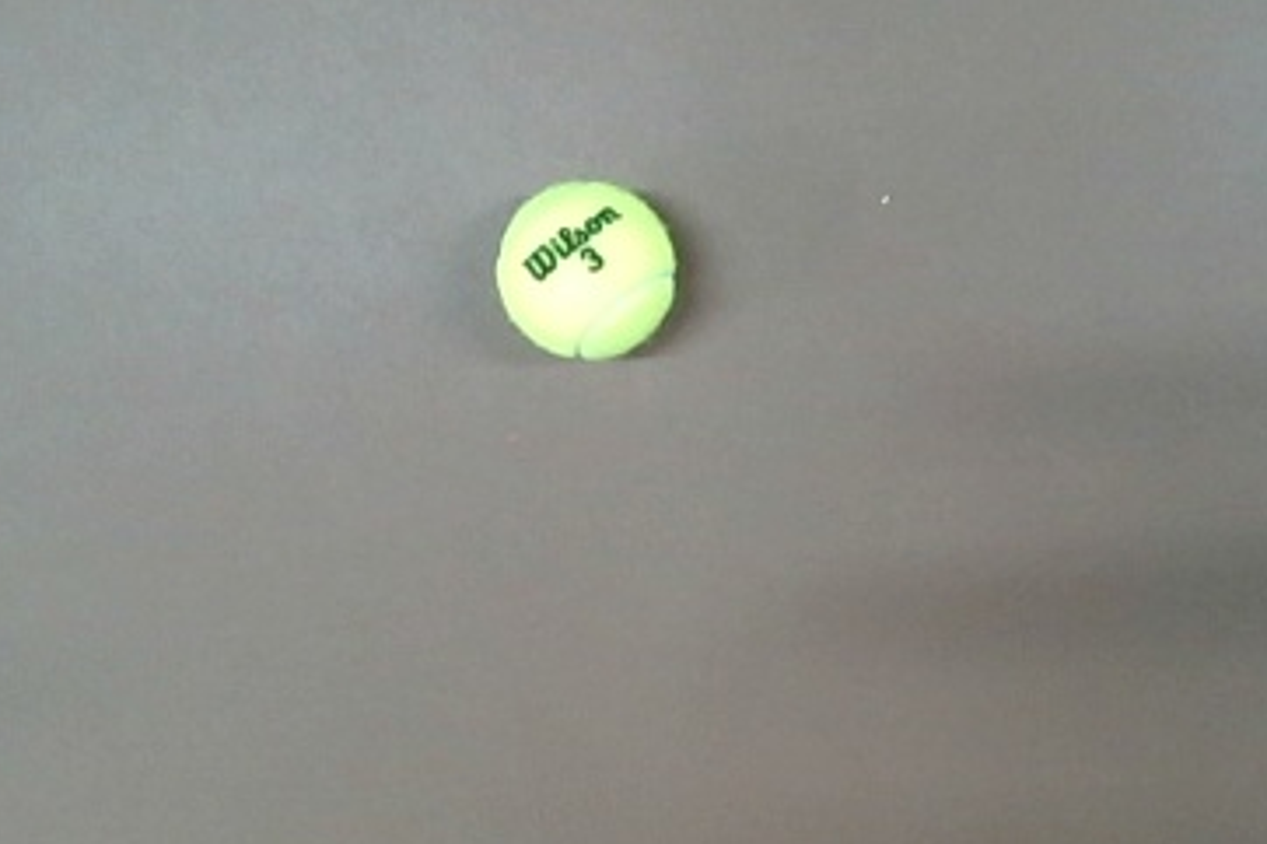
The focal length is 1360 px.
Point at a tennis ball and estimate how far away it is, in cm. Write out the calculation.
Location: (582, 267)
Opposite edges: (498, 271), (673, 271)
Apparent span = 673 - 498 = 175 px
True span ~ 6.6 cm
Depth = focal length * true span / apparent span = 1360 * 6.6 / 175 = 51.3 cm
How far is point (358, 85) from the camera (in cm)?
54.9
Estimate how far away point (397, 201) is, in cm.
55.8
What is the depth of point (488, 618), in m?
0.588
